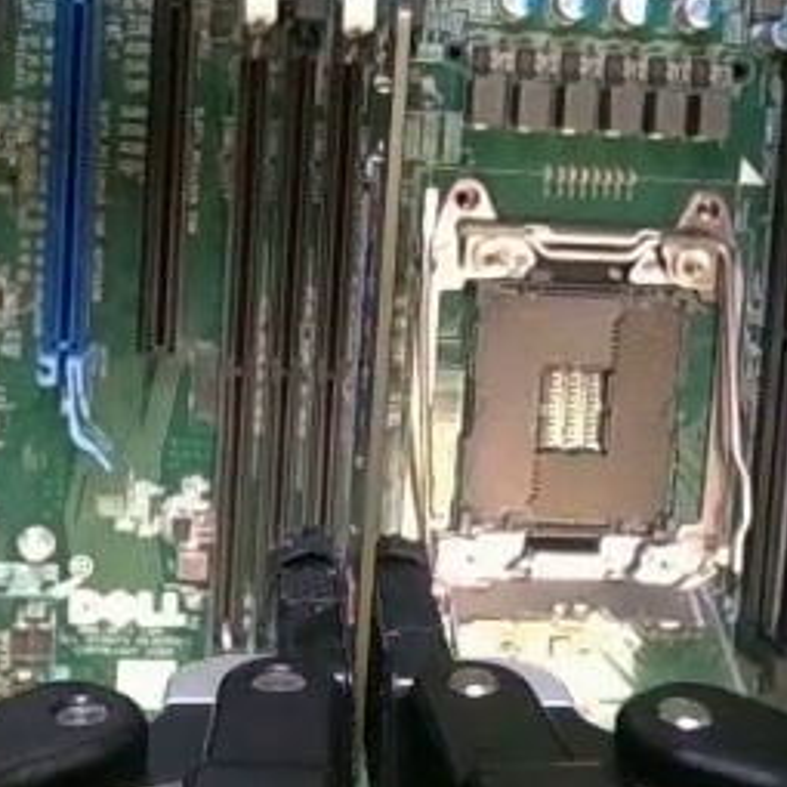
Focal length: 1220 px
If the camera pans left, will the processor socket drift toward the middle of the frame?
=> no
Facing the same way as the lens, would the processor socket be off to your left or right?
=> right
